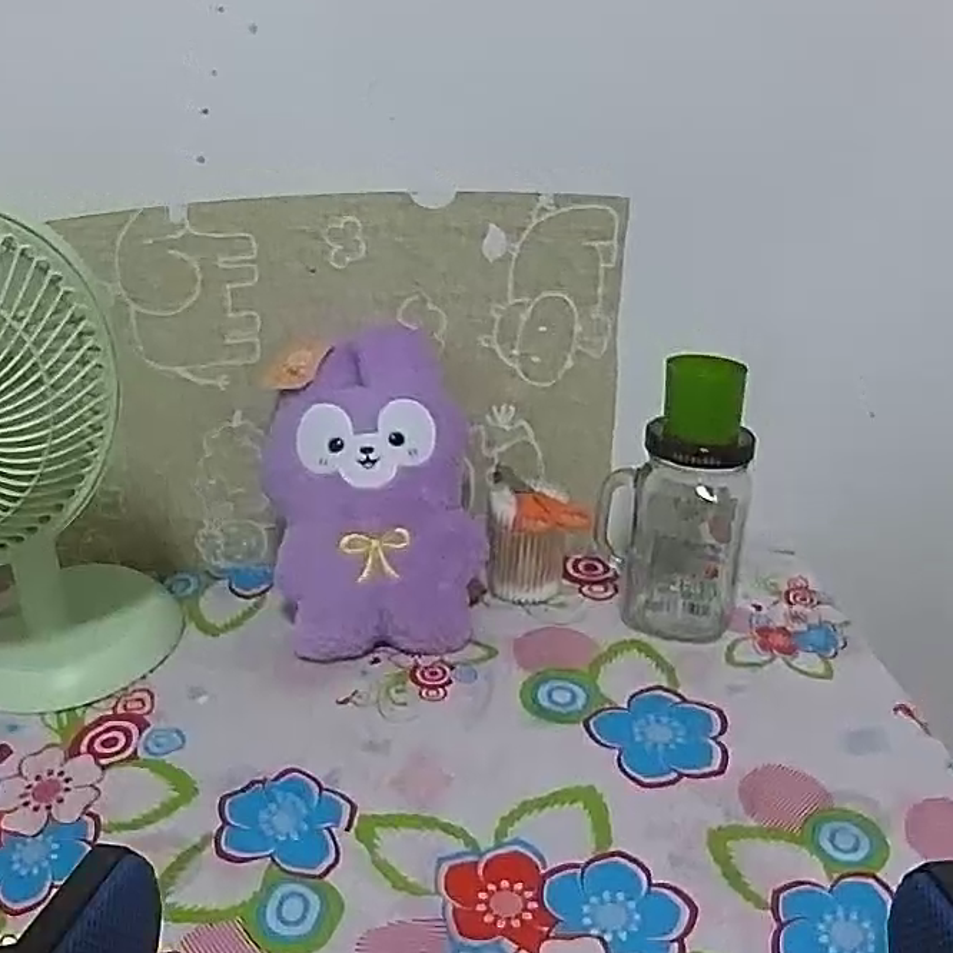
> Estimate depth: the purple plush bunny. Round it.
Approximately 22 inches.
> how wide would u say the purple plush bunny is
Round it.
Approximately 5 inches.
